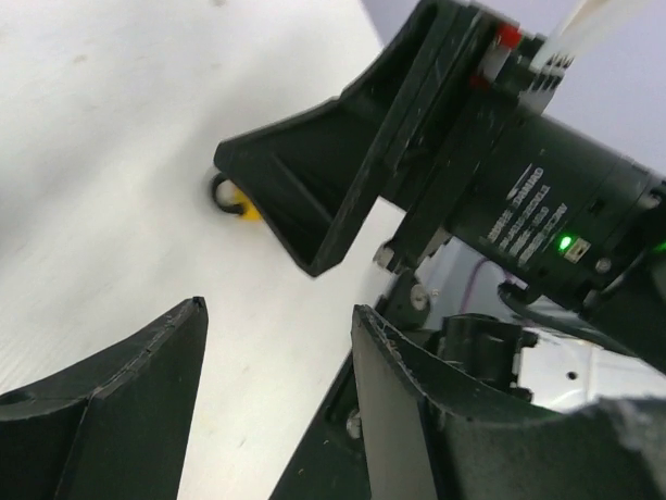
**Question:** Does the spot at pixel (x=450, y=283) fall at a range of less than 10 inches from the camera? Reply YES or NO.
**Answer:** NO

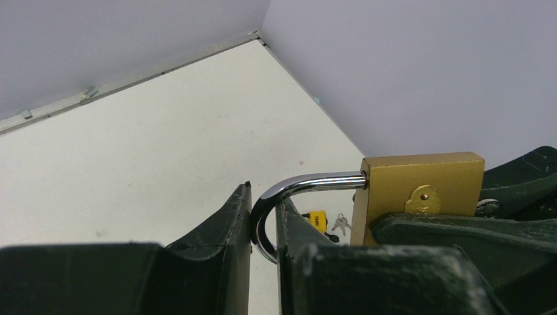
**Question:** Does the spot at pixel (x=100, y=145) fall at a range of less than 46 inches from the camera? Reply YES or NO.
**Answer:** YES

